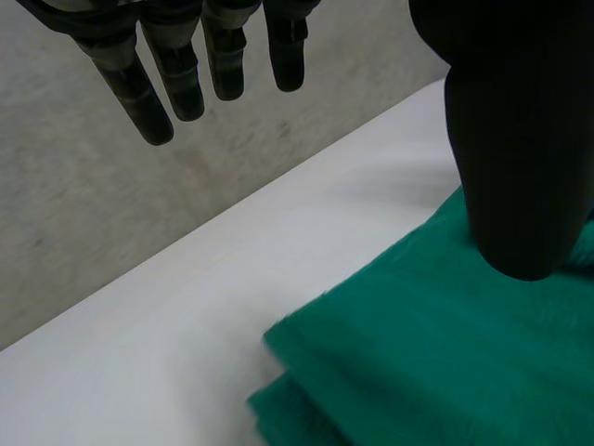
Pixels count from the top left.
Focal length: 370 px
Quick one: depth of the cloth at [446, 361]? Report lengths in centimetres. Roughly 17.9 cm.
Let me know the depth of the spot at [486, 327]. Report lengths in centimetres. Roughly 18.8 cm.
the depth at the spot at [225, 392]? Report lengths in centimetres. Roughly 24.5 cm.
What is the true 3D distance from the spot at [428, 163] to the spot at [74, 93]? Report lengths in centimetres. Roughly 47.2 cm.
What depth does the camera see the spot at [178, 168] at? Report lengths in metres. Roughly 0.576 m.
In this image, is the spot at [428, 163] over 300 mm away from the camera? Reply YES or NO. YES.
